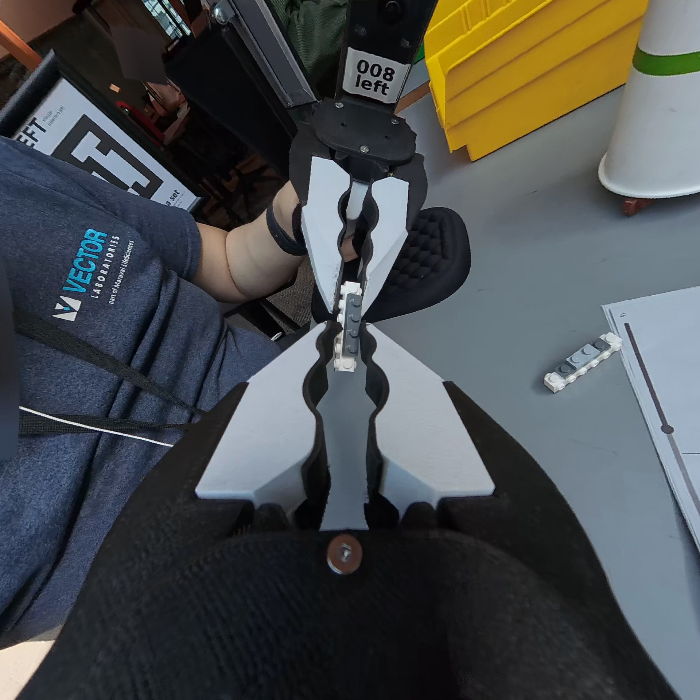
The range from the camera to the point at 188,307 is 32.7 cm.
In the real scene, the point at 188,307 and the point at 459,252 are separated by 29.0 cm, point to point.
Looking at the point at 541,431 and the point at 420,466, the camera sits closer to the point at 420,466.
